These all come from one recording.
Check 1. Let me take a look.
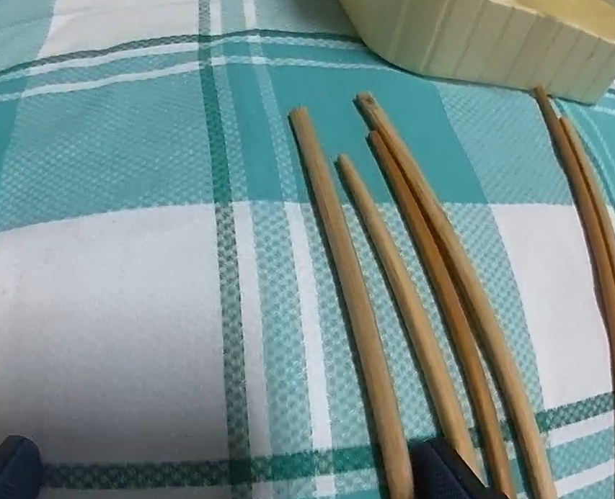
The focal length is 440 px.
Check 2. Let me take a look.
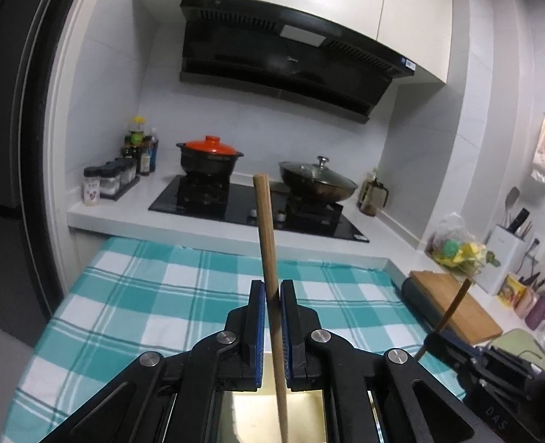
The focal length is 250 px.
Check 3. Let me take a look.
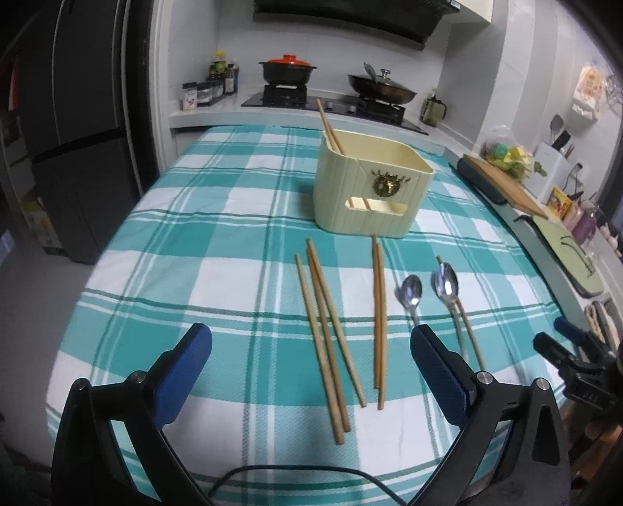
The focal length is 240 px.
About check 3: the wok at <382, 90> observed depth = 77.0 cm.
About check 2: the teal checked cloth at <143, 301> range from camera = 43.5 cm.
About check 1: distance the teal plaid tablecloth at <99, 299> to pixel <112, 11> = 16.1 cm.
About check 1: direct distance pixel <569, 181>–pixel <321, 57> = 12.0 cm.
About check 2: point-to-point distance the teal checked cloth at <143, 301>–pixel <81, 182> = 47.4 cm.
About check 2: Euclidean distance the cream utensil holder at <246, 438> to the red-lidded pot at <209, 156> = 77.0 cm.
